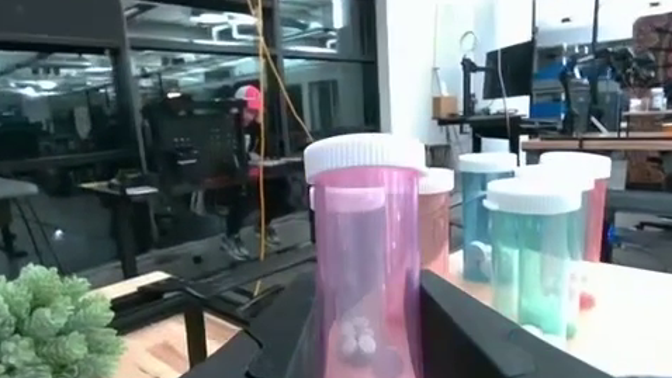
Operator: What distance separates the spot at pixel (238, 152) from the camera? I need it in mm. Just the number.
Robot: 2460
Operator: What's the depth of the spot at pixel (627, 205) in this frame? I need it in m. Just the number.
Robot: 2.575
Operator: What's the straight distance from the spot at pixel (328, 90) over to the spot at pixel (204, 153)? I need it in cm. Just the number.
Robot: 281.7
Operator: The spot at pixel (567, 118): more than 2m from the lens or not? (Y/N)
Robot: Y.
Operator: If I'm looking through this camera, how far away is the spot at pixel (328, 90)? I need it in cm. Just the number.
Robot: 491.0
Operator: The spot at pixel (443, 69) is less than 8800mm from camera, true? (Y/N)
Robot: Y.
